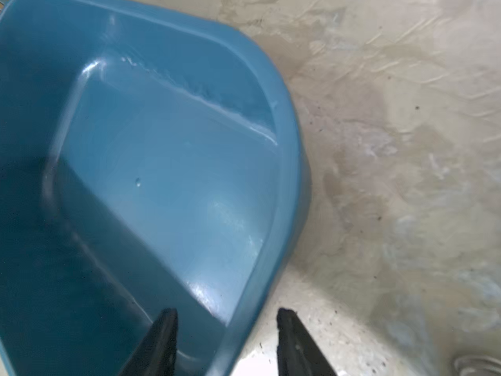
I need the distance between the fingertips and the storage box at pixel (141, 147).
Approximately 0.134 meters
